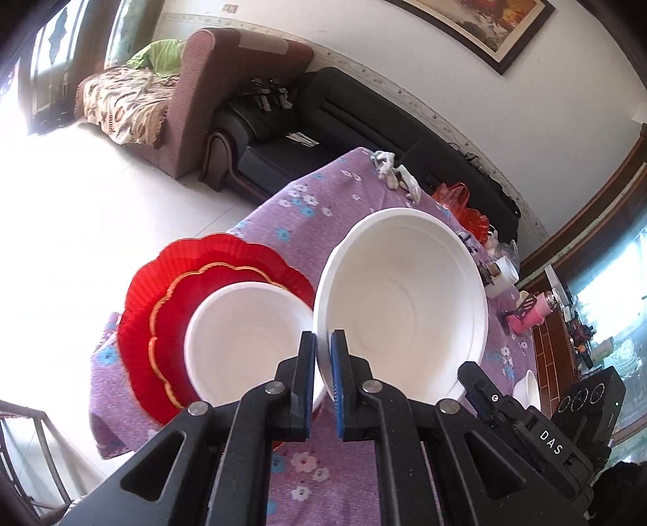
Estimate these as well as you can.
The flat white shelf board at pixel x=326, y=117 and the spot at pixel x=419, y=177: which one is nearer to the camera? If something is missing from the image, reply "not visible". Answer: not visible
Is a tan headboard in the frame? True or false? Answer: false
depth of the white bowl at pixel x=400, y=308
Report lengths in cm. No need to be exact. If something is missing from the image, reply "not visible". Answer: around 19 cm
